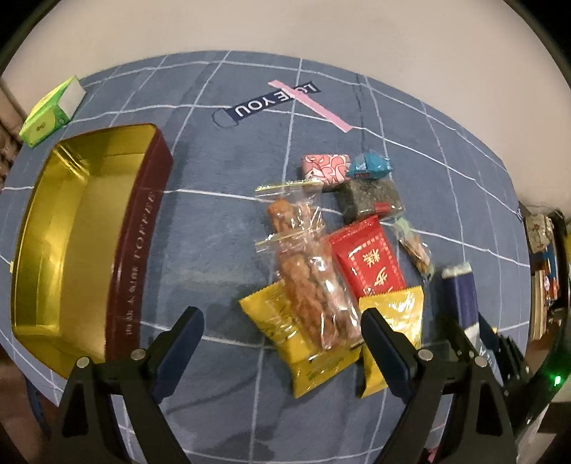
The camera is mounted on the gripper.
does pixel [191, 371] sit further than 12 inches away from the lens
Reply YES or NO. NO
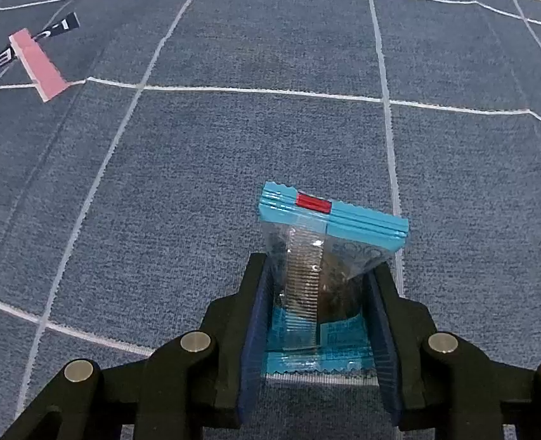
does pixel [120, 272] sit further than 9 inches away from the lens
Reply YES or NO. NO
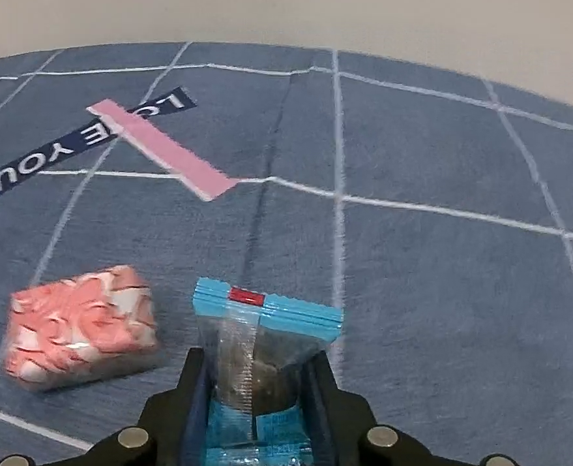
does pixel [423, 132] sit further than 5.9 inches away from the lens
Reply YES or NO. YES
